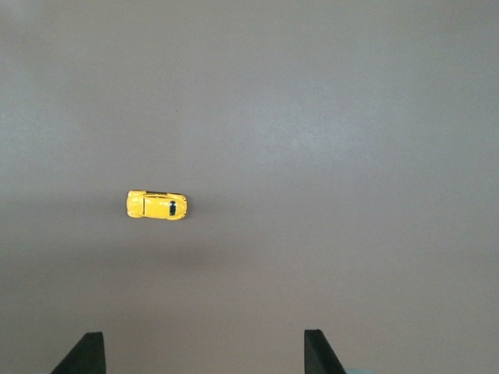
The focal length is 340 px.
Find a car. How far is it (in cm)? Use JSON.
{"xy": [144, 204], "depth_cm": 57.9}
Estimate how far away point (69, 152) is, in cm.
60.6
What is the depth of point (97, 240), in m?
0.624
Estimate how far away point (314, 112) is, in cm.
57.7
